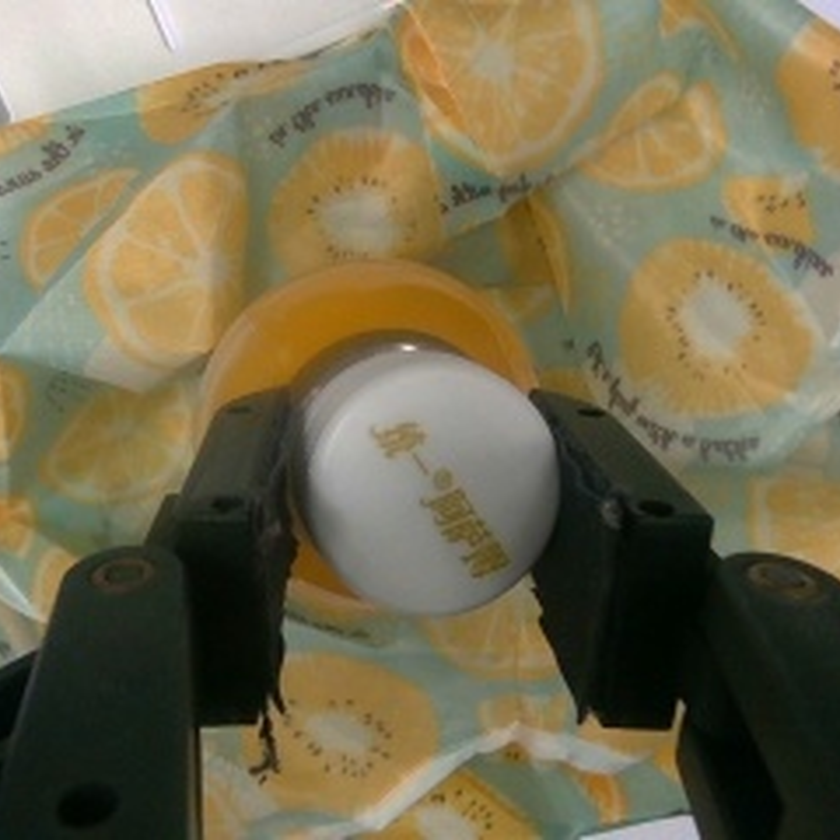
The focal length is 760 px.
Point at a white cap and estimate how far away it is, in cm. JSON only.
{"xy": [428, 495], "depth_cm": 9.2}
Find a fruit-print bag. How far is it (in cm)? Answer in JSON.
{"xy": [663, 166], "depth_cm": 20.4}
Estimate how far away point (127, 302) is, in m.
0.16
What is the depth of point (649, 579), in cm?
7.7
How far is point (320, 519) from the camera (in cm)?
9.3
